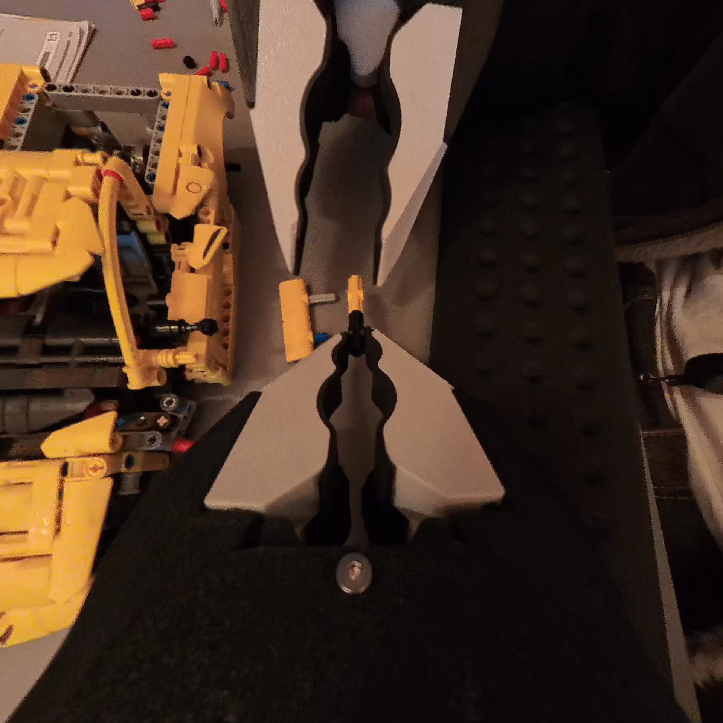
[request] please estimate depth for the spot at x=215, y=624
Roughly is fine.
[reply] 4 cm
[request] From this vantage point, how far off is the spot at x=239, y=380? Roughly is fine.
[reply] 16 cm
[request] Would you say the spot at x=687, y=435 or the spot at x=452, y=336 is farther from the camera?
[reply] the spot at x=687, y=435
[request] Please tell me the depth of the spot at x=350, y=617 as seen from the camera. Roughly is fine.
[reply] 4 cm
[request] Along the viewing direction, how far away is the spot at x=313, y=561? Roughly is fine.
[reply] 5 cm
